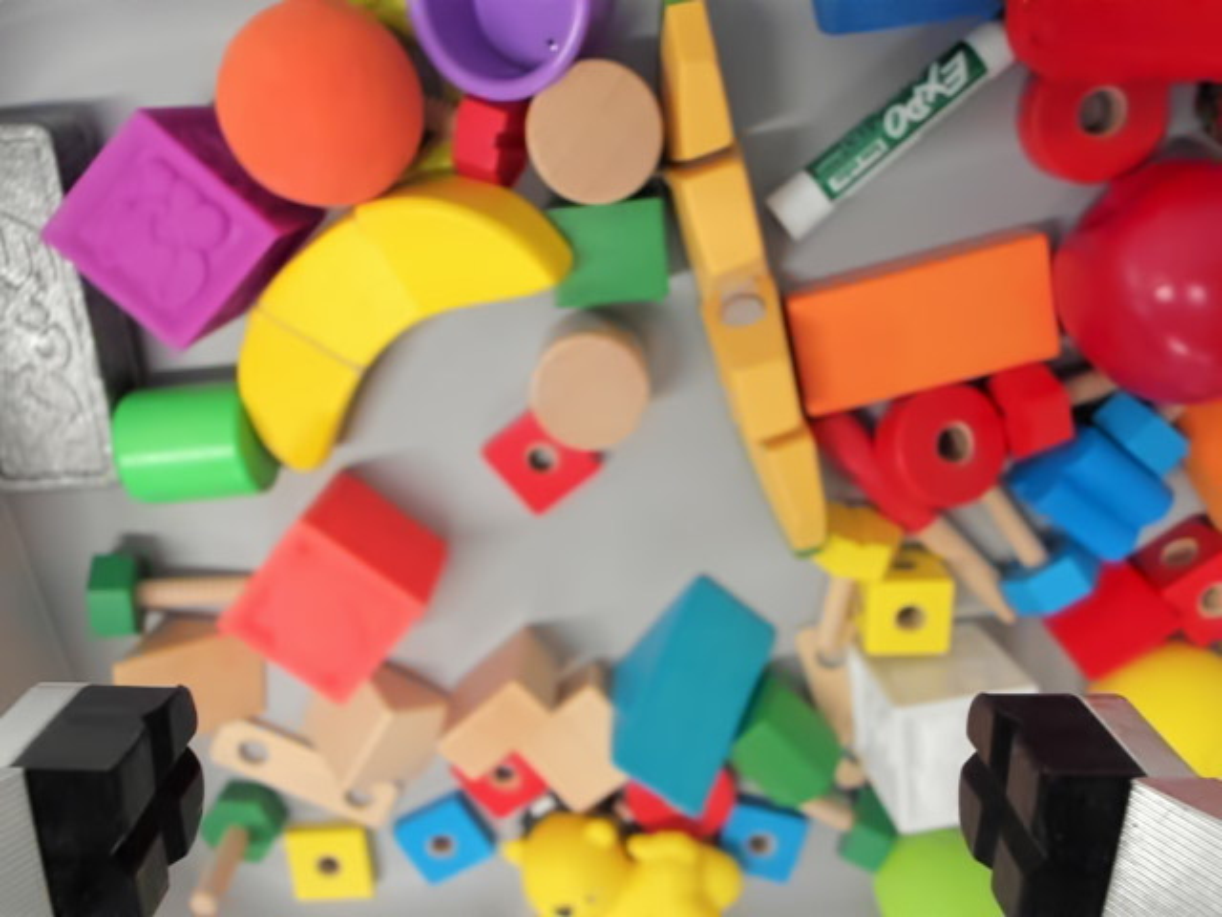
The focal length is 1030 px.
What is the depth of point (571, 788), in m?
0.41
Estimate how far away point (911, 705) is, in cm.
36.3
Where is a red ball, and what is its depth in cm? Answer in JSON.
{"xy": [1138, 266], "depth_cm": 30.5}
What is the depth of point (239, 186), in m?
0.31
